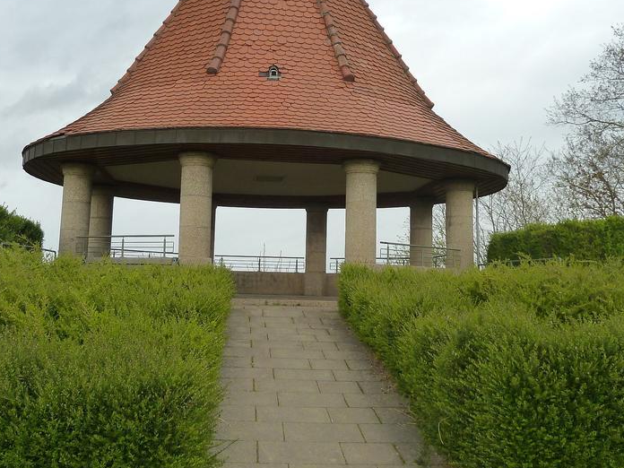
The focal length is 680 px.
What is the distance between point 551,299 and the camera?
7026 mm

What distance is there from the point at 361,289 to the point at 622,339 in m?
5.05

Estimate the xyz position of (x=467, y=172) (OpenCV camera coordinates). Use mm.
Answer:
(3850, -1532, 16892)

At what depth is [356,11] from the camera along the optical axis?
19.3 meters

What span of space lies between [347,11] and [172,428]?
1664 cm

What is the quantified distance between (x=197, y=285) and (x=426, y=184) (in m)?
12.4

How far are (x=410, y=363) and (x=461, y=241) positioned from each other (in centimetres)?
1142

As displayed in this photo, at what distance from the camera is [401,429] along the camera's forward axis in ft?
19.9

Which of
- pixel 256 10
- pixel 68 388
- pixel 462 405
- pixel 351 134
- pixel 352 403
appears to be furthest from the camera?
pixel 256 10

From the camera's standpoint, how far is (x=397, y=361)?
6909 millimetres

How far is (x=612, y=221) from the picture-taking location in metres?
14.0

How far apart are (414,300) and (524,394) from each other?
3.05m

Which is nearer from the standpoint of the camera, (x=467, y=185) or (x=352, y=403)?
(x=352, y=403)

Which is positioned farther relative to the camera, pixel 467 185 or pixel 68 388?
pixel 467 185

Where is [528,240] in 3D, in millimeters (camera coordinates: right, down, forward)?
(4968, 143, 15785)

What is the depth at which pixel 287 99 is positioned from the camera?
15281 mm

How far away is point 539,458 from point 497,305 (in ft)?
6.85

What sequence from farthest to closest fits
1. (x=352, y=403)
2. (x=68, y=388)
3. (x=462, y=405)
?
(x=352, y=403)
(x=462, y=405)
(x=68, y=388)

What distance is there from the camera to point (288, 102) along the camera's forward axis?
15162mm

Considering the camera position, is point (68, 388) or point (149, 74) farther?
point (149, 74)

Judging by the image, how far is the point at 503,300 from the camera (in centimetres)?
720

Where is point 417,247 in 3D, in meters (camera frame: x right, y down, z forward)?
(2.79, 0.36, 18.17)

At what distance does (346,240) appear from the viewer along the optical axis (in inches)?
607
